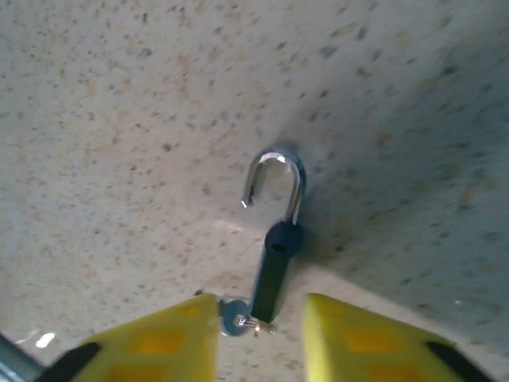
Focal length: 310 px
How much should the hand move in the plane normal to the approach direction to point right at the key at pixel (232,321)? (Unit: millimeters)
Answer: 11 mm left, then 33 mm down
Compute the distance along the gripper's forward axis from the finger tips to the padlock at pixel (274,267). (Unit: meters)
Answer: around 0.013 m
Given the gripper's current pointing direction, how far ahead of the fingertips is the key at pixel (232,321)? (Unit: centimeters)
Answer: around 2.5 cm
